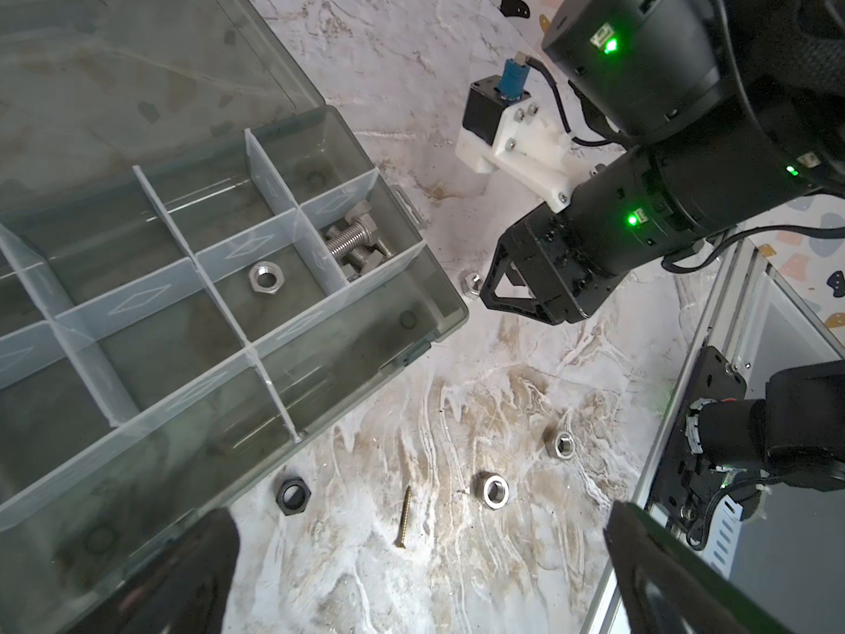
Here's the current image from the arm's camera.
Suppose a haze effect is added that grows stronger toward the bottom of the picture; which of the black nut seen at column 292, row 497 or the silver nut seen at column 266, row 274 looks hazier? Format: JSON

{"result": "the black nut"}

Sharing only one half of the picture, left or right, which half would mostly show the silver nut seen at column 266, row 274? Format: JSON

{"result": "left"}

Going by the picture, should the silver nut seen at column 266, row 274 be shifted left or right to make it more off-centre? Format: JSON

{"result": "left"}

